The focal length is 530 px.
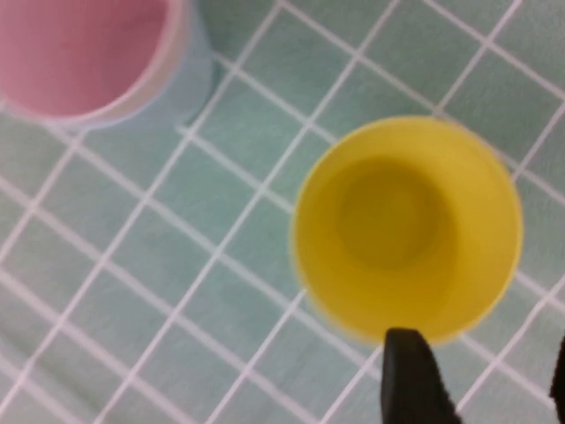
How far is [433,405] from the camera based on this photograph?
0.079 metres

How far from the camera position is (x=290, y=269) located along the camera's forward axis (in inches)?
11.24

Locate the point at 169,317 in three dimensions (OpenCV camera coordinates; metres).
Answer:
(-0.058, 0.054, 0.292)

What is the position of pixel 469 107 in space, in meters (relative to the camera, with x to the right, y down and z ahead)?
(0.100, -0.058, 0.278)

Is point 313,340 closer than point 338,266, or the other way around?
point 338,266

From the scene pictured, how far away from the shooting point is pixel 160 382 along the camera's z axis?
293 millimetres

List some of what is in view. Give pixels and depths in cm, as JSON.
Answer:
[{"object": "yellow cup", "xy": [406, 225], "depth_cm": 27.6}]

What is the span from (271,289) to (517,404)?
14.1 centimetres

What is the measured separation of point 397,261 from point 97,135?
0.573 feet

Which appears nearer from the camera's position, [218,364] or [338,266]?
[338,266]

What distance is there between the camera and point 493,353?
0.919 feet

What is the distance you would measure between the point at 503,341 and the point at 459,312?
100 millimetres

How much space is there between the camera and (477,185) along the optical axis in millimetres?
213

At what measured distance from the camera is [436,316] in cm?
20.5

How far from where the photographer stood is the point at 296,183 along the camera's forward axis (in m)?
0.284

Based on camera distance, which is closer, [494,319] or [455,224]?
[455,224]

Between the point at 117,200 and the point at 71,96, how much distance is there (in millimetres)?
75

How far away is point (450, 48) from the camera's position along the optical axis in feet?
0.913
